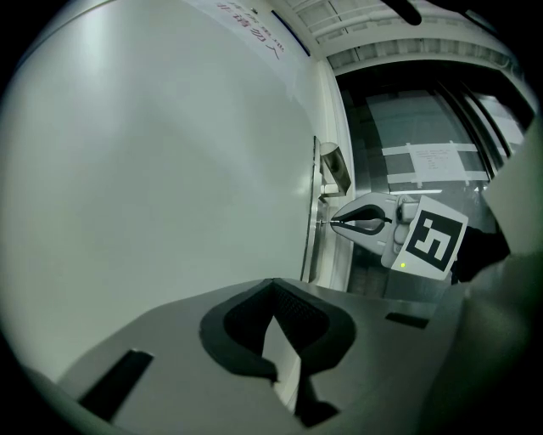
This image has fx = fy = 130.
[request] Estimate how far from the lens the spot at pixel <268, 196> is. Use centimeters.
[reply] 15.1 centimeters
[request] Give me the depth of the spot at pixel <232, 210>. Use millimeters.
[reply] 115 millimeters
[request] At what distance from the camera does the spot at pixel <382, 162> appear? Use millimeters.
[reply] 543 millimeters
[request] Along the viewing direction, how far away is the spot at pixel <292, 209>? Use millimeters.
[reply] 191 millimeters
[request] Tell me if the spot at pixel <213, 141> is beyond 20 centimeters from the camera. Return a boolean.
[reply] false
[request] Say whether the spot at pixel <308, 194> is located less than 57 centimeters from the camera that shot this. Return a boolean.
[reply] true
